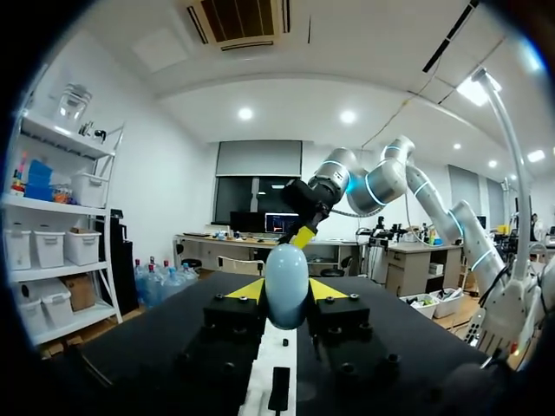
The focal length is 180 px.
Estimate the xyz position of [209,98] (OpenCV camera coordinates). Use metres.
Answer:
(-0.984, -1.455, 1.865)

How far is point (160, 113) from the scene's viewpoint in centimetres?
182.4

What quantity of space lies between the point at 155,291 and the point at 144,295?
204 mm

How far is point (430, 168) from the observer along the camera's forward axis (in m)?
2.95

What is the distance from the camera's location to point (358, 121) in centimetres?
230.9

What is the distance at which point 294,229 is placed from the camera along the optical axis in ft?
1.40

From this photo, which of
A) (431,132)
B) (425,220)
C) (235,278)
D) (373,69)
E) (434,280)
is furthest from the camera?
(425,220)

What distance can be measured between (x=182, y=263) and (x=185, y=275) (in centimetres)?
65.5

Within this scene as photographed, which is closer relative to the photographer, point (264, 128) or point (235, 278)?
point (235, 278)

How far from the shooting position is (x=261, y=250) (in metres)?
2.57

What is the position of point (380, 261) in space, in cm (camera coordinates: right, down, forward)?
(119.6, 63.2, 204.4)

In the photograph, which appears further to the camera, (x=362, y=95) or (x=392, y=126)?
(x=392, y=126)

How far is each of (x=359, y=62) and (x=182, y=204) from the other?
120.90 inches

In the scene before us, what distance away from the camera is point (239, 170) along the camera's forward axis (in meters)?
3.23

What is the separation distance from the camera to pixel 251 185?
3.25 metres

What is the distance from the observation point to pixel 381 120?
2146 mm

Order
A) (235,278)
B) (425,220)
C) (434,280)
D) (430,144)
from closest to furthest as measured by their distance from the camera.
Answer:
1. (235,278)
2. (434,280)
3. (430,144)
4. (425,220)

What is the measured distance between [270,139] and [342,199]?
67.21 inches

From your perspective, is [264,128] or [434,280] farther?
[264,128]

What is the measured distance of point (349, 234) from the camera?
2936 mm

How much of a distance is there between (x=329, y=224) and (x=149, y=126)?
3.09 m

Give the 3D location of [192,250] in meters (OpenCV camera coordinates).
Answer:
(-1.639, 0.677, 2.871)

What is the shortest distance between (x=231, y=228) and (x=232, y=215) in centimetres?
20.8
